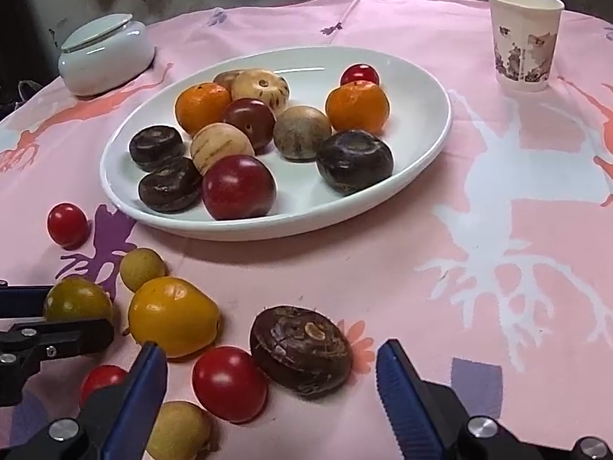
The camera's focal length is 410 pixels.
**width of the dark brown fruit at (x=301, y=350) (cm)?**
4.4 cm

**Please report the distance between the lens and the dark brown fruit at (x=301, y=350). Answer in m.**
0.152 m

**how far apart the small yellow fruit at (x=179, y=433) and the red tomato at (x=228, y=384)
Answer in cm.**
2.8 cm

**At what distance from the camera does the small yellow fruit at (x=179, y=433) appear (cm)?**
14.3 cm

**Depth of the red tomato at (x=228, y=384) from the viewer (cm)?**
15.1 cm

